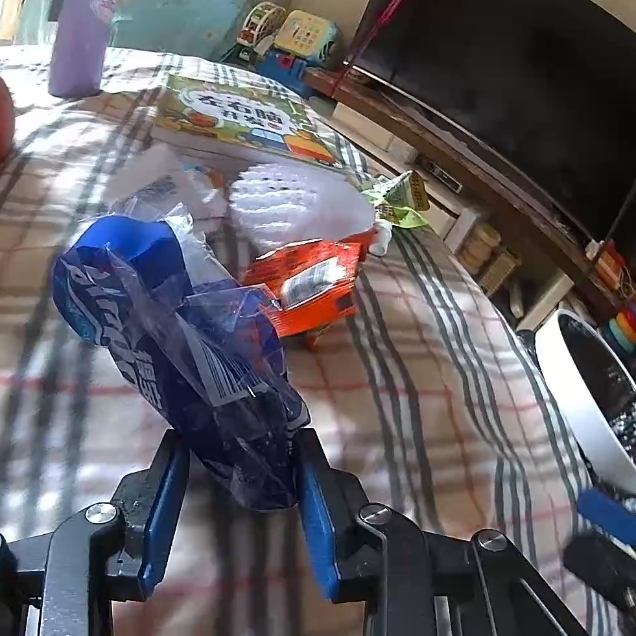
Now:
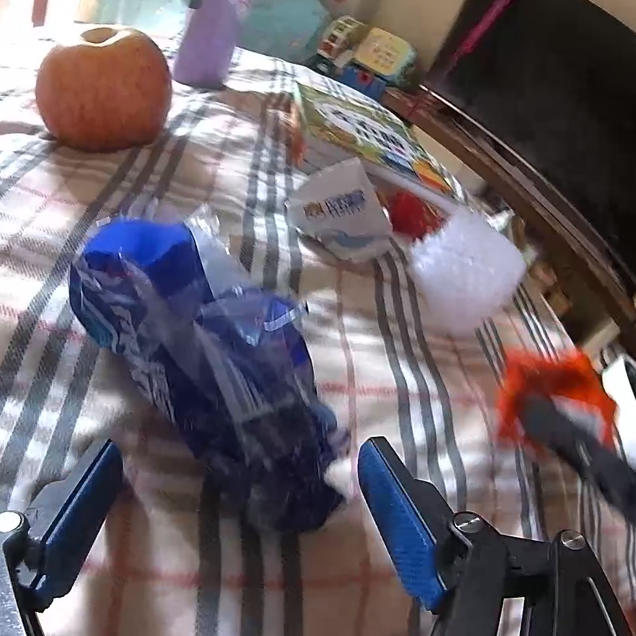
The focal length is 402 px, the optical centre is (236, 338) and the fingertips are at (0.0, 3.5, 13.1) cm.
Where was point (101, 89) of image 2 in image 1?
out of view
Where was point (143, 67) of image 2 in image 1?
out of view
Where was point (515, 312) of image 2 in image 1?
[408, 277]
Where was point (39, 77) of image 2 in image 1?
out of view
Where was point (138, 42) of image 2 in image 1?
out of view
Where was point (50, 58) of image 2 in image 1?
out of view
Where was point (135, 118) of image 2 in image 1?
out of view
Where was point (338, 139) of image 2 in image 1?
[192, 125]
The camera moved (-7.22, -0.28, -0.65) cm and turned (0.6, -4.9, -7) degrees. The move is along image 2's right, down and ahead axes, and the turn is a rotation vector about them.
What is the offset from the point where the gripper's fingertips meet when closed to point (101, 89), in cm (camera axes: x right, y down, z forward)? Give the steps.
Match in image 1: out of view, so can't triangulate
Depth by eye ≈ 19.2 cm
Right of the camera ≈ -7.9 cm
Down from the camera ≈ -14.6 cm
Offset = (right, down, depth) − fingertips = (-7.9, -14.6, 19.2) − (0.0, 3.5, 13.1) = (-7.9, -18.1, 6.1) cm
If I closed now, would that point be between the fingertips? no
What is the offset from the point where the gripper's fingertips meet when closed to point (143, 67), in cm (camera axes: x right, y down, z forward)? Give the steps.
Match in image 1: out of view, so can't triangulate
Depth by eye ≈ 19.9 cm
Right of the camera ≈ -5.6 cm
Down from the camera ≈ -16.5 cm
Offset = (right, down, depth) − fingertips = (-5.6, -16.5, 19.9) − (0.0, 3.5, 13.1) = (-5.6, -20.0, 6.8) cm
If I closed now, would that point be between the fingertips? no
